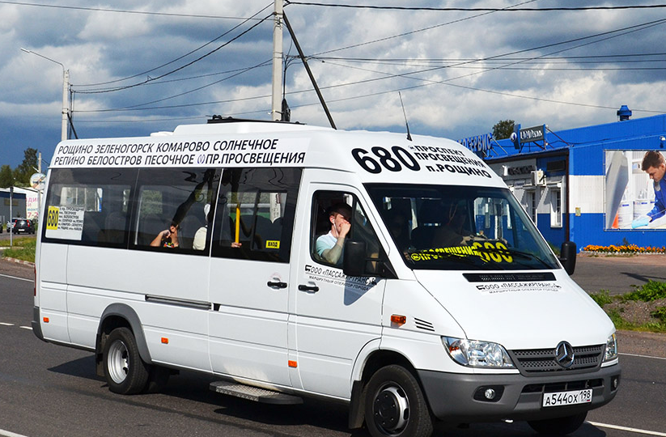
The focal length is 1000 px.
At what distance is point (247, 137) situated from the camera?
9.31 meters

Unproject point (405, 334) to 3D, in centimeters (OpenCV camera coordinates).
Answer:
(53, 86, 736)

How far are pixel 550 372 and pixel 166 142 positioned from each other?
4844 millimetres

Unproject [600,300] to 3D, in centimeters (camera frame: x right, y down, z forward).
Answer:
(520, 160, 1926)

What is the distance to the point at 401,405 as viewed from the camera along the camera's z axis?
7.44 m

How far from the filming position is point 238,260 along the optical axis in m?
8.90

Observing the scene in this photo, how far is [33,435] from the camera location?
318 inches

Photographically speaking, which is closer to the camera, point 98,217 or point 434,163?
point 434,163

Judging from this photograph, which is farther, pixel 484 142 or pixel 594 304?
pixel 484 142

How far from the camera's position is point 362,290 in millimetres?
7718

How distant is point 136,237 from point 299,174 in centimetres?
239

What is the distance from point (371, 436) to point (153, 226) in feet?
11.1

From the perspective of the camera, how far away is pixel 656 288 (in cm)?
1903

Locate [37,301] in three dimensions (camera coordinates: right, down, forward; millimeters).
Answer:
(-3329, 934, 11481)

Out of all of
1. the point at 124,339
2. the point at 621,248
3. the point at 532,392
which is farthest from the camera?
the point at 621,248

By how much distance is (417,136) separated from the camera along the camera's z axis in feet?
29.5

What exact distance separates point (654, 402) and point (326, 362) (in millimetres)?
3910

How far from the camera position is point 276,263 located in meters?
8.51

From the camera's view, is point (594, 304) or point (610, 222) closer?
point (594, 304)

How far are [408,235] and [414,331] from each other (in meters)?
0.85

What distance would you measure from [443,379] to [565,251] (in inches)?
90.3

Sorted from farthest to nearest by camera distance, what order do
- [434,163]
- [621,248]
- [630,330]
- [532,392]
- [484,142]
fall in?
[484,142]
[621,248]
[630,330]
[434,163]
[532,392]

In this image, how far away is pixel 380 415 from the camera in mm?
7584
